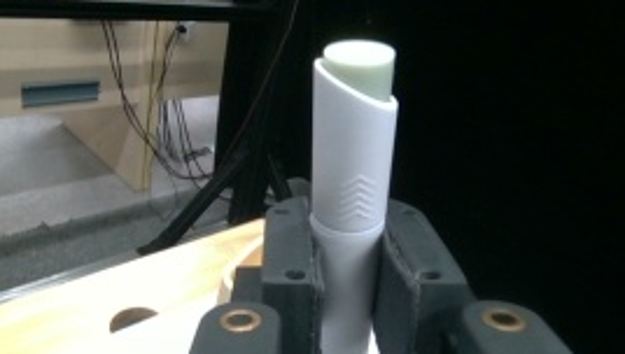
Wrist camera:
the spot at pixel (x=59, y=108) depth (from camera) = 4.6 feet
sensor-to-pen at (x=353, y=187) distance = 0.3 feet
the spot at pixel (x=157, y=213) distance from lens = 5.4 feet
the spot at pixel (x=530, y=345) camera range = 0.2 feet
the spot at pixel (x=40, y=306) or the spot at pixel (x=218, y=220) farther away = The spot at pixel (x=218, y=220)
the spot at pixel (x=239, y=201) depth = 5.3 feet
range to the spot at pixel (x=113, y=147) = 5.7 feet
true distance the spot at pixel (x=113, y=147) to the spot at pixel (x=530, y=345) = 6.0 feet
